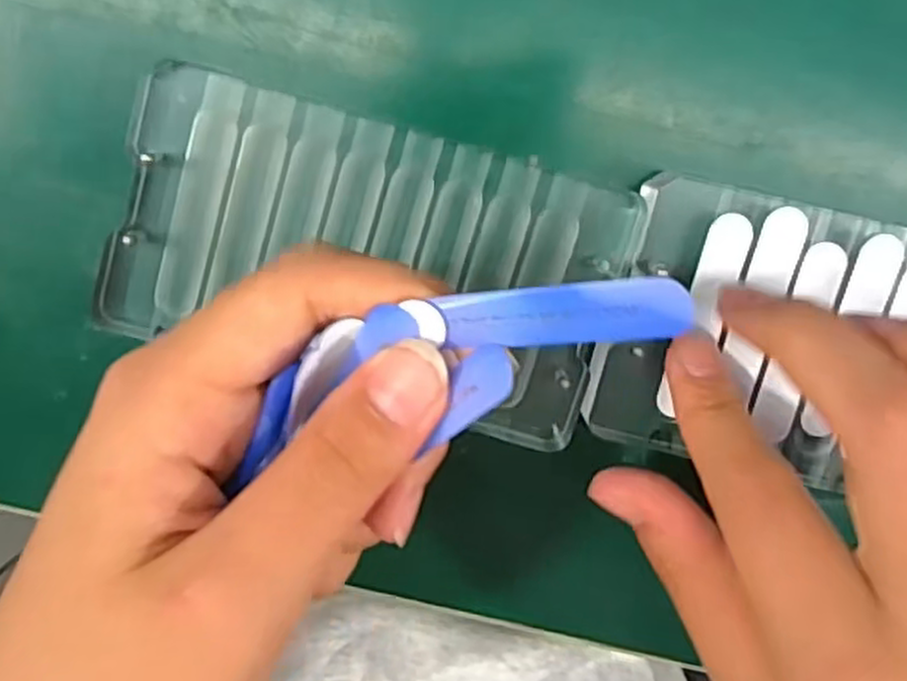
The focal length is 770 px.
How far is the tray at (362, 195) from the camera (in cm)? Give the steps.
Opposite edges: (129, 136), (626, 271)
True size ~ 12.9 cm
Apparent size = sqrt((626 - 129)**2 + (271 - 136)**2) = 515 px
Distance = focal length * true size / apparent size = 770 * 12.9 / 515 = 19.3 cm
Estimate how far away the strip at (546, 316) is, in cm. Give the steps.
Opposite edges: (362, 331), (695, 305)
True size ~ 5.6 cm
Apparent size = sqrt((695 - 362)**2 + (331 - 305)**2) = 334 px
Distance = focal length * true size / apparent size = 770 * 5.6 / 334 = 12.9 cm
